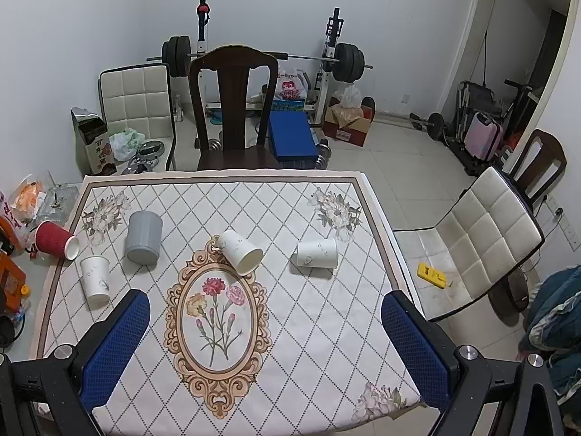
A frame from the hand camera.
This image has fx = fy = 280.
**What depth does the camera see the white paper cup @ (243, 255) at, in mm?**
570 mm

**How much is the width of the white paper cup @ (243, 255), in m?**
0.061 m

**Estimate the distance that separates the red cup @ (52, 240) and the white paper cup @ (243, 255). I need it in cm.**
48.3 cm

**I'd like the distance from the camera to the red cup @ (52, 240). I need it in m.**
0.542 m

